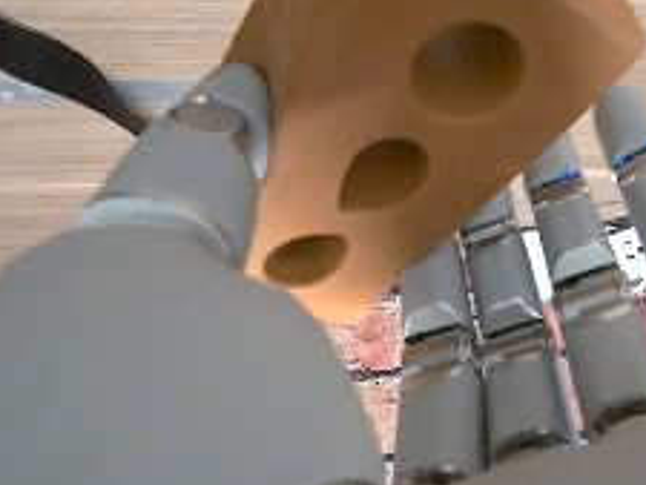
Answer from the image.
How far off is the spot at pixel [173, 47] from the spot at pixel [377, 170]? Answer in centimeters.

Roughly 21.7 cm

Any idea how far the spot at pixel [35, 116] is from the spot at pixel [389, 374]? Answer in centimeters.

Roughly 32.4 cm

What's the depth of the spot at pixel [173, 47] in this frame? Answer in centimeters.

Roughly 32.8 cm

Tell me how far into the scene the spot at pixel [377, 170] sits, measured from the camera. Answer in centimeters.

Roughly 13.8 cm

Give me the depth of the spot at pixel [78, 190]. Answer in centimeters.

Roughly 45.3 cm

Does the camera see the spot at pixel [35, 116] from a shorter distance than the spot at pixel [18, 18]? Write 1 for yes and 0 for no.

0

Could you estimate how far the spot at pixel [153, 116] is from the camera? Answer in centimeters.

Roughly 37.8 cm

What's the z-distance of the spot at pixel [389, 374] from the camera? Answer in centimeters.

Roughly 56.1 cm

